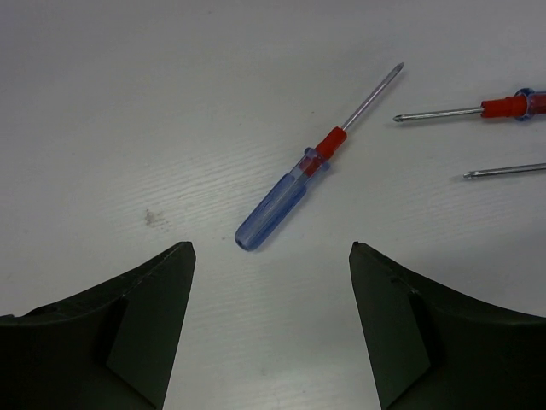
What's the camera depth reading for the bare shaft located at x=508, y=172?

21.4 centimeters.

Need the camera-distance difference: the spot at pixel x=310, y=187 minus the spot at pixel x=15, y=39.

-5.1 centimeters.

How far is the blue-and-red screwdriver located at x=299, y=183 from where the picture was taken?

22.3 centimeters.

